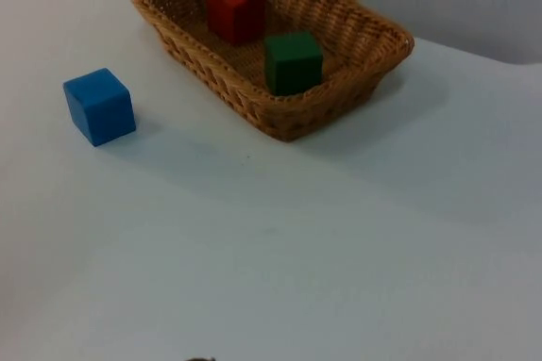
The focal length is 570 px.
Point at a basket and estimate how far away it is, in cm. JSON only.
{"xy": [315, 110], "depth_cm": 56.5}
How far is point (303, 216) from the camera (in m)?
0.525
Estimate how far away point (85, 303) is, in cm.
46.3
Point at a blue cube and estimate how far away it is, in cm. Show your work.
Location: (100, 106)
Opposite edges: (89, 74), (112, 139)
Size in the image = sqrt((112 - 89)**2 + (139 - 74)**2) = 69 px
Physical size ~ 6.8 cm
Depth = focal length * physical size / size in the image = 570 * 6.8 / 69 = 56.2 cm
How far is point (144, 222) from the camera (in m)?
0.520
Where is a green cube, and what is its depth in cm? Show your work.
Location: (293, 62)
Opposite edges: (264, 64), (322, 64)
Size in the image = 322 - 264 = 58 px
Physical size ~ 6.1 cm
Depth = focal length * physical size / size in the image = 570 * 6.1 / 58 = 59.9 cm
